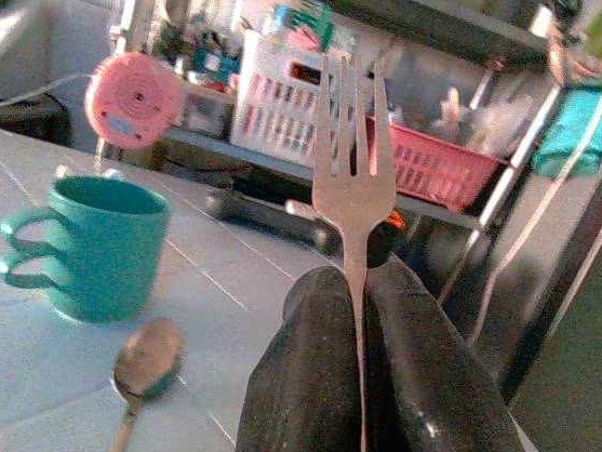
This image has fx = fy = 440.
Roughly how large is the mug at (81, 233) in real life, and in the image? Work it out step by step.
Real size: about 10.2 cm
Edges: (62, 313), (95, 176)
Apparent size = sqrt((95 - 62)^2 + (313 - 176)^2) = 141 px
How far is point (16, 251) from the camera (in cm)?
27.2
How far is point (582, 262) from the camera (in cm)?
68.5
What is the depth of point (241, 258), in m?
0.525
